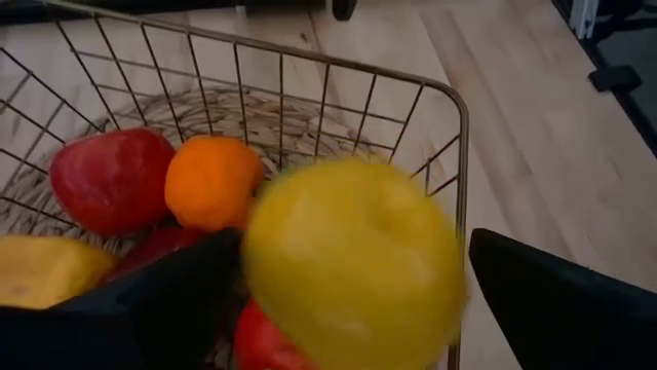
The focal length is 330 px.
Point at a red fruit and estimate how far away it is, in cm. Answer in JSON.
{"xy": [108, 169], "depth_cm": 21.1}
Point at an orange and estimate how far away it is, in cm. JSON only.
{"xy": [216, 174], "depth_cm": 21.7}
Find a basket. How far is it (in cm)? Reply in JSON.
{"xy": [295, 127], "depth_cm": 32.0}
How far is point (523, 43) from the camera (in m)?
0.41
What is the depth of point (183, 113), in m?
0.31
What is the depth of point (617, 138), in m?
0.36
